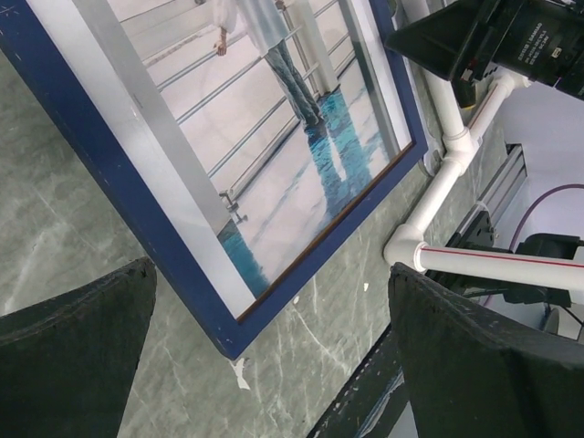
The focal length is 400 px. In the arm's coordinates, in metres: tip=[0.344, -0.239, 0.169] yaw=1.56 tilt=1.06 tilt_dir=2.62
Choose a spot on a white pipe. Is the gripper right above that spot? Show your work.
White pipe: at (560, 274)
Spot straight below the gripper: (127, 241)
Gap right in the picture ≈ 0.303 m
Gap up in the picture ≈ -0.030 m
Picture right, in the arm's axes = (cos(yaw), sin(yaw)) = (cos(1.56), sin(1.56)) = (0.011, 1.000)
Picture up, in the arm's axes = (-sin(yaw), cos(yaw)) = (-1.000, 0.011)
Move = gap right · picture right + gap up · picture up = 0.303 · (0.011, 1.000) + (-0.030) · (-1.000, 0.011) = (0.033, 0.303) m
Goal = tip + move = (0.344, -0.239) + (0.033, 0.303) = (0.377, 0.064) m
Distance to move = √(0.033² + 0.303²) = 0.305 m
Lined up (within 0.02 m)? 0.305 ≥ 0.02, so no
